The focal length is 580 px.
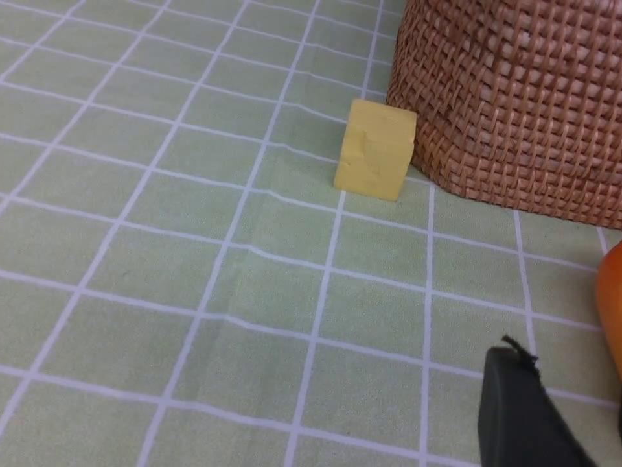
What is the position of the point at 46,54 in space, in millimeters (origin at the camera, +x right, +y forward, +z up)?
(-156, 362, 106)

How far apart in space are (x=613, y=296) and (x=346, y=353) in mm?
115

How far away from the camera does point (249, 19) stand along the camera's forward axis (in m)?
0.424

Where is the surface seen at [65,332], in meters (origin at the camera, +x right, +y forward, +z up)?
(-0.094, 0.233, -0.038)

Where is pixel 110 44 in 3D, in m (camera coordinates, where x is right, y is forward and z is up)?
(-0.125, 0.379, 0.118)

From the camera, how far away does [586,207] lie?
0.311 m

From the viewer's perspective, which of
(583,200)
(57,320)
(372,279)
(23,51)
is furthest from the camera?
(23,51)

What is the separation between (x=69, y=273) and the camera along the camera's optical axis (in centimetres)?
25.3

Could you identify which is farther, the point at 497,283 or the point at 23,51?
the point at 23,51

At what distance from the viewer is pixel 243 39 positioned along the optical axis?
1.328ft

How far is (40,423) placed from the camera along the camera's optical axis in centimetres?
20.7

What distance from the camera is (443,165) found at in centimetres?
31.2

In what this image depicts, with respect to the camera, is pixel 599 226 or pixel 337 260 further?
pixel 599 226

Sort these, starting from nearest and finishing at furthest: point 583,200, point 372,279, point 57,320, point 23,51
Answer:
1. point 57,320
2. point 372,279
3. point 583,200
4. point 23,51

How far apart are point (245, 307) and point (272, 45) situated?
0.727 feet

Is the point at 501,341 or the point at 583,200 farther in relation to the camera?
the point at 583,200

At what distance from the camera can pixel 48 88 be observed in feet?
1.112

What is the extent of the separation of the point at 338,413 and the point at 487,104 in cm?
16.2

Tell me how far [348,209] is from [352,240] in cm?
2.3

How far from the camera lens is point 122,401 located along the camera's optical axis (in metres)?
0.216

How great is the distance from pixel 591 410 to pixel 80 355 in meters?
0.205

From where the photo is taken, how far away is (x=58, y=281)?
24.9 cm

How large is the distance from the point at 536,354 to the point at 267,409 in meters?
0.121
